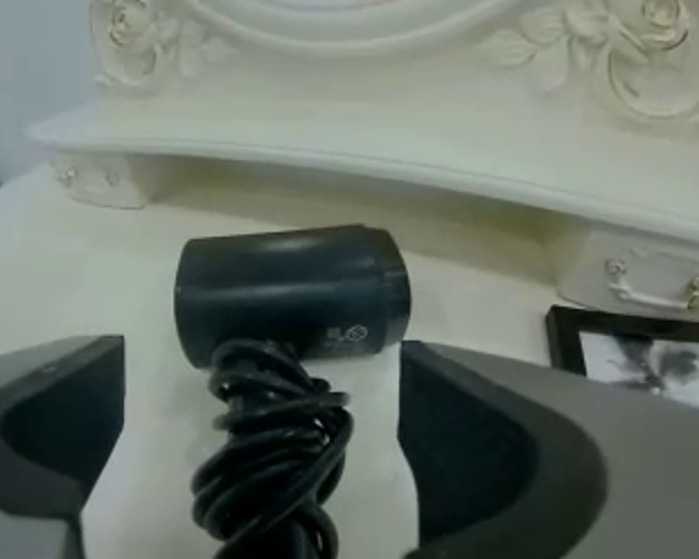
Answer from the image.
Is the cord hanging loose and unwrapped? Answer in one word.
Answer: No
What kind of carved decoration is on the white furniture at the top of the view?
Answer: Roses and leaves
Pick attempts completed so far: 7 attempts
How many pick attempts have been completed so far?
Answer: So far, 7 pick attempts have been completed.
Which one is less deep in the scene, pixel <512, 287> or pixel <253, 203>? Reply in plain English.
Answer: Weighing pixel <512, 287> against pixel <253, 203> for camera distance, the nearer is pixel <512, 287>.
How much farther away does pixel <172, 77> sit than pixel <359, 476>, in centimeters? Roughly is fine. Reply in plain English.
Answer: Subtracting the depth of pixel <359, 476> from that of pixel <172, 77> gives 13 cm.
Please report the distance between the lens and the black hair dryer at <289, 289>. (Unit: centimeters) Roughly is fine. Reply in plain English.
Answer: The black hair dryer at <289, 289> appears at a camera distance of 17 cm.
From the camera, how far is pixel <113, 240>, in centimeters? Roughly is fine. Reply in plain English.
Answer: Pixel <113, 240> sits 27 cm from the camera.
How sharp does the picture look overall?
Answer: Soft and slightly blurry
